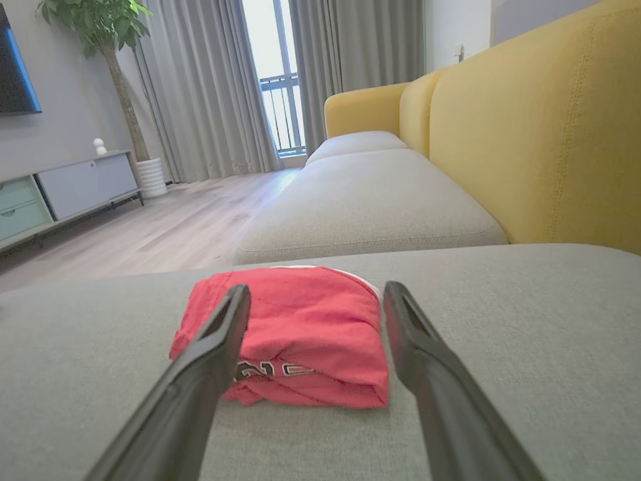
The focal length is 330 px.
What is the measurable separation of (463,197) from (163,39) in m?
3.938

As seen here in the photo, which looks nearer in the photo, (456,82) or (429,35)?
(456,82)

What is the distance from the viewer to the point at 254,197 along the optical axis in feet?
8.784

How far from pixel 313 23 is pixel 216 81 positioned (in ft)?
3.792

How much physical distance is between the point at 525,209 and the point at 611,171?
133 mm

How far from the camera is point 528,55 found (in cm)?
60.8

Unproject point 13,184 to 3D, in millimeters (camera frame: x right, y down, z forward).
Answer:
(-1822, -339, 1875)

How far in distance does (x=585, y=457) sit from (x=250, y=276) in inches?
10.59

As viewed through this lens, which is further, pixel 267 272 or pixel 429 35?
pixel 429 35

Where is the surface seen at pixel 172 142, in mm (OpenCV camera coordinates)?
(-1720, -1133, 3859)

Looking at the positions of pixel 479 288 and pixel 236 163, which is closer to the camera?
pixel 479 288

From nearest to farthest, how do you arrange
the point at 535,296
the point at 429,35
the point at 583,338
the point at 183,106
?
the point at 583,338, the point at 535,296, the point at 429,35, the point at 183,106

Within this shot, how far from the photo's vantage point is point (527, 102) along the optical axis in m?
0.585

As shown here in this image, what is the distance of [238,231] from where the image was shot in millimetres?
1909

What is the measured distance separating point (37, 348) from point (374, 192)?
703 millimetres

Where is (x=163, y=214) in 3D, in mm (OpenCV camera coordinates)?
(-1233, -207, 2574)

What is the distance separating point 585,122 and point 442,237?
0.262 meters

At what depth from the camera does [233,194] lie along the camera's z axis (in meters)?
2.900

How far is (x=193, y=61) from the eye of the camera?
11.702 ft

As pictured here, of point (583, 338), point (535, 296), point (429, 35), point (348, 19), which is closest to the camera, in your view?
point (583, 338)

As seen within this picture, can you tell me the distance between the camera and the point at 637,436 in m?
0.180

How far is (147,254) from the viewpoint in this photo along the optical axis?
1.750 meters

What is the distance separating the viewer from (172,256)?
1.677 m
